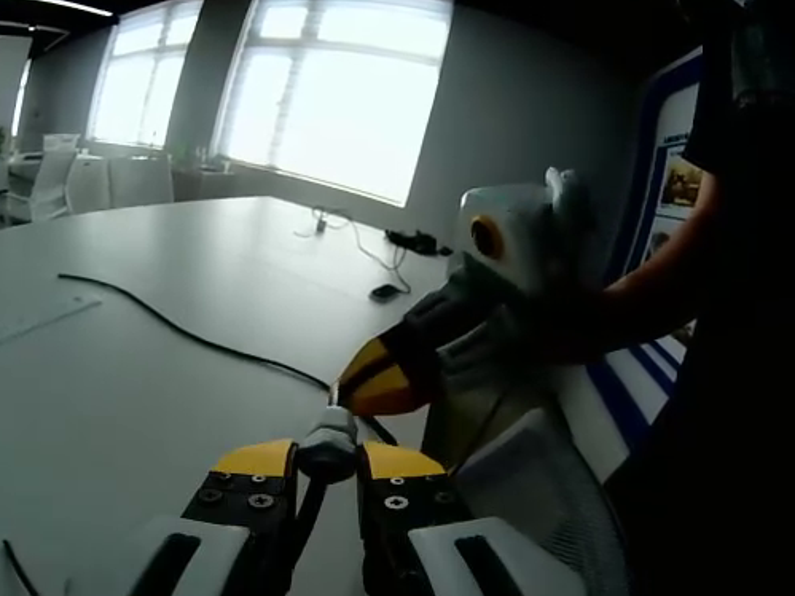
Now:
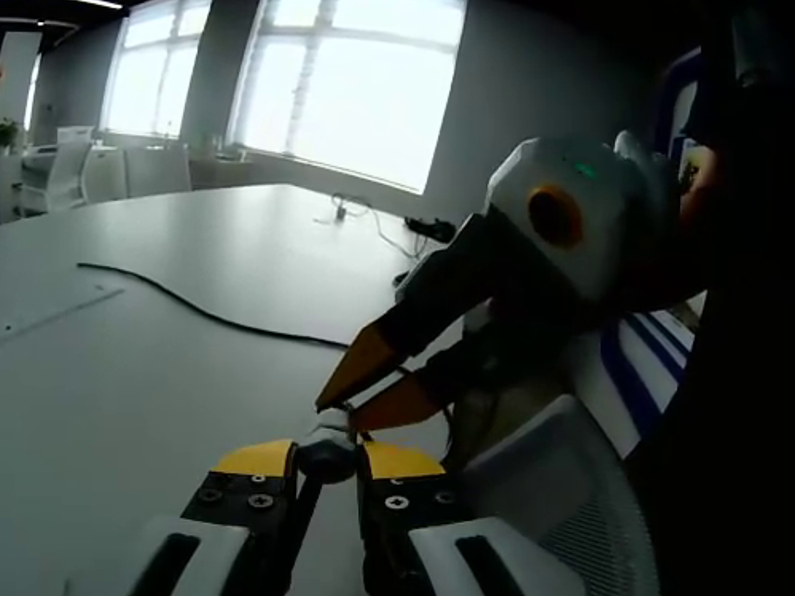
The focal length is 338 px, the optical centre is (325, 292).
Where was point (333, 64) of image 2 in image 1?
[319, 77]
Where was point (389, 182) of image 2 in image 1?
[371, 195]
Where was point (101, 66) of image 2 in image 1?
[89, 73]
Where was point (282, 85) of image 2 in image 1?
[267, 97]
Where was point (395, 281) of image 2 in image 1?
[374, 294]
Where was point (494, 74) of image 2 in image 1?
[477, 86]
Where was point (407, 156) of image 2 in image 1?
[387, 169]
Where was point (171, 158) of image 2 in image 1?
[155, 169]
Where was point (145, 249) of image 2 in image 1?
[125, 261]
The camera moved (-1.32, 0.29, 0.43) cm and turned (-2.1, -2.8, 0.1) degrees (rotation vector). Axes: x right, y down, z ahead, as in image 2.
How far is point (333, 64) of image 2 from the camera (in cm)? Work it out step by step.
Match in image 1: (319, 77)
Lens distortion: too large to triangulate
Depth ~ 230.1 cm
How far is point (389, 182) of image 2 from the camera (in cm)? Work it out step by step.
Match in image 1: (371, 195)
Lens distortion: small
Corrected for the turn = (371, 195) rotated by (2.1, 2.8, -0.1) degrees = (388, 181)
Parallax in x = 388 - 389 = -1 px, too small to triangulate
Depth ~ 239.5 cm
